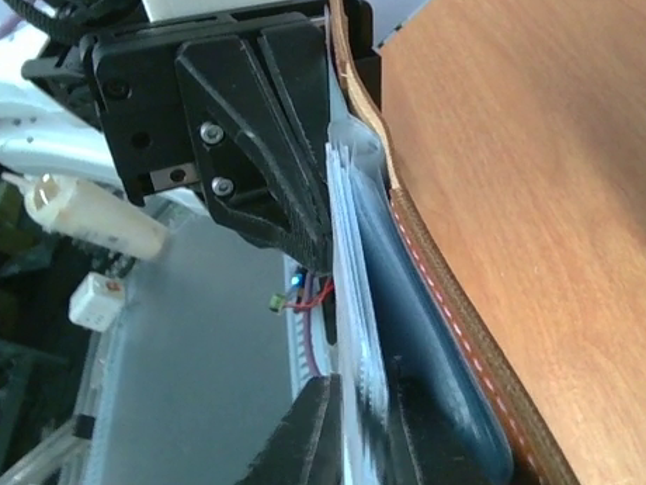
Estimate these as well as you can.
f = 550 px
[request] So how far away from us is point <86, 409> in this picture? Reply in plain English.
[reply] I'd say 31.1 inches.
[request] Give me the direct distance from point <444, 24> to point <604, 317>. Reply in plain English.
[reply] Looks like 14.1 inches.
[request] Determine whether point <444, 24> is positioned farther from the camera than point <604, 317>. (Y/N)
[reply] Y
